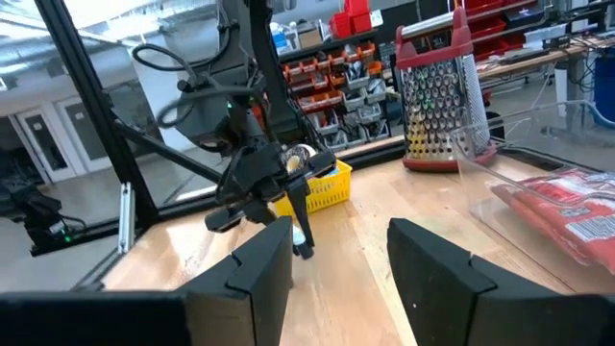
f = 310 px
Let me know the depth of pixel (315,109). approx. 225.5 cm
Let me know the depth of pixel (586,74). approx. 240.9 cm
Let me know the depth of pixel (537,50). approx. 222.2 cm
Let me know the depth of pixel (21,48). approx. 402.6 cm
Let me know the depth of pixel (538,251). approx. 30.2 cm
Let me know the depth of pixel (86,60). approx. 59.7 cm
